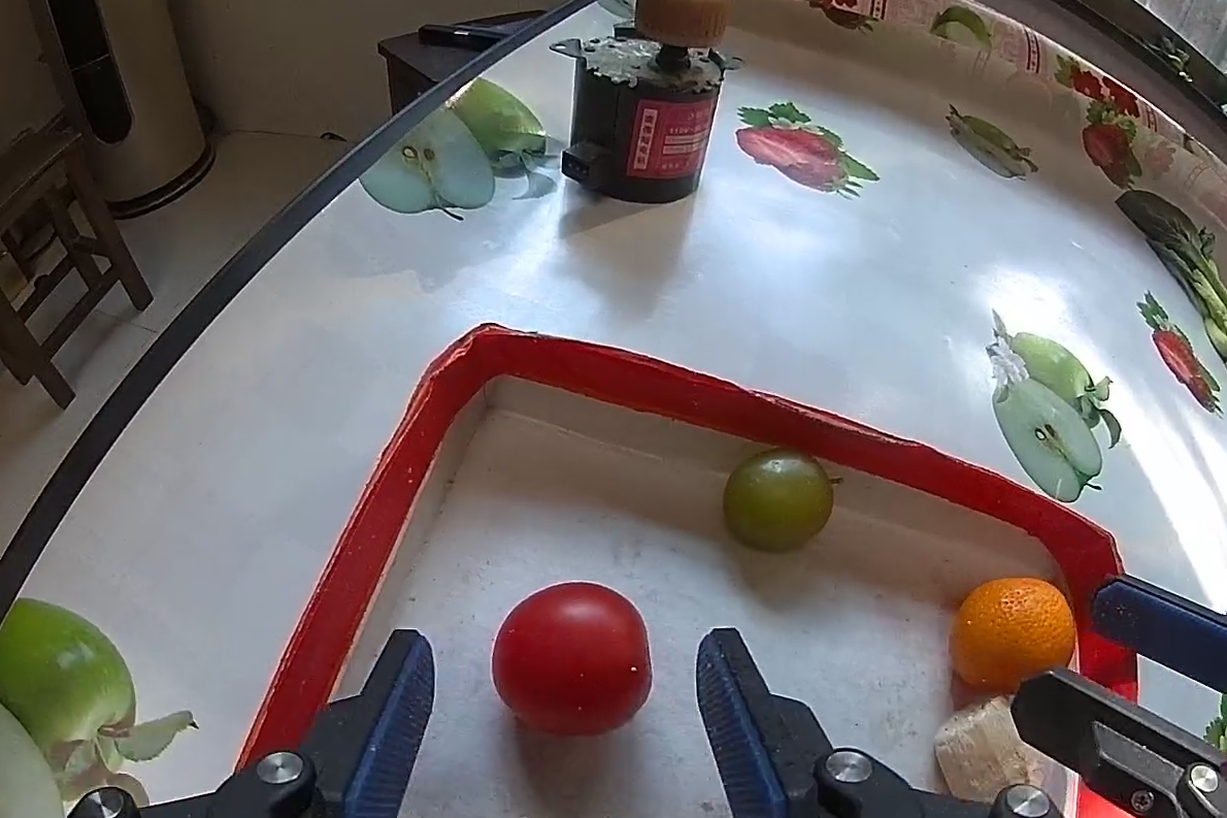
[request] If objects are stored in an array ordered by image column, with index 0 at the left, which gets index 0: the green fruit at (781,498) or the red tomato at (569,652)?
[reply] The red tomato
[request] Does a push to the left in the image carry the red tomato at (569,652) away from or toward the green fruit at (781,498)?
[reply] Away from
